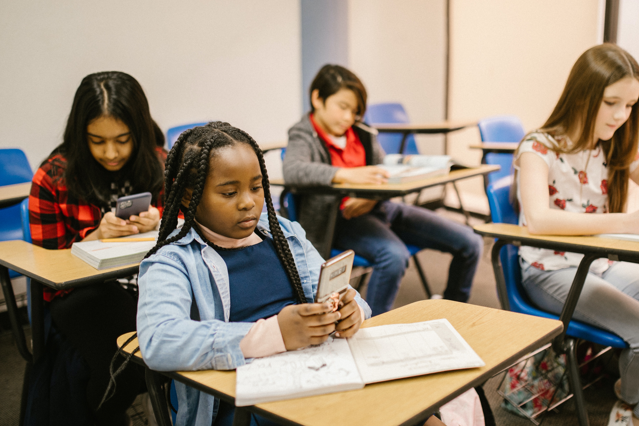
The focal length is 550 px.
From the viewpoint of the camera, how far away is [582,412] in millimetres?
1602

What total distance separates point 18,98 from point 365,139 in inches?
71.6

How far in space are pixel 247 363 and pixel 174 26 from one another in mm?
2934

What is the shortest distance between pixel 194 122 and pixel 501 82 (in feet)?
8.35

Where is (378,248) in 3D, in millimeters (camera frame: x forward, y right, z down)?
(2285, 246, 147)

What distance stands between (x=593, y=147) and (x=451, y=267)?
2.92ft

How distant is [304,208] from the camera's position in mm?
2431

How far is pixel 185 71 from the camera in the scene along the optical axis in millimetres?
3479

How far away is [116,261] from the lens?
146cm

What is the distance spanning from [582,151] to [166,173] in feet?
4.40

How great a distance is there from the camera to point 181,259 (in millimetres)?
1096

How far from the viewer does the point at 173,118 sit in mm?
3490

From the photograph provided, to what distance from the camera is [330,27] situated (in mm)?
4096

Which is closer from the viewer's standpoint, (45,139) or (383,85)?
(45,139)

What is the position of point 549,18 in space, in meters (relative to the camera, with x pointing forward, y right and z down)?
(3.95, 1.70, -1.44)

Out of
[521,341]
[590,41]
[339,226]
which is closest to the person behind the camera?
[521,341]

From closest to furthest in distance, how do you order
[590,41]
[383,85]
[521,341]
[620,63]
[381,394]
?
1. [381,394]
2. [521,341]
3. [620,63]
4. [590,41]
5. [383,85]

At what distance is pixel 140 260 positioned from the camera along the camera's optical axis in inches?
58.6

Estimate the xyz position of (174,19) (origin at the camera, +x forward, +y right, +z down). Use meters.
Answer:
(3.40, -0.88, -1.18)

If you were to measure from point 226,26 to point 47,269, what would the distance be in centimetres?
254

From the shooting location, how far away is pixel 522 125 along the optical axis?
4.05 meters

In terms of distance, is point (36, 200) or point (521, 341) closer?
point (521, 341)
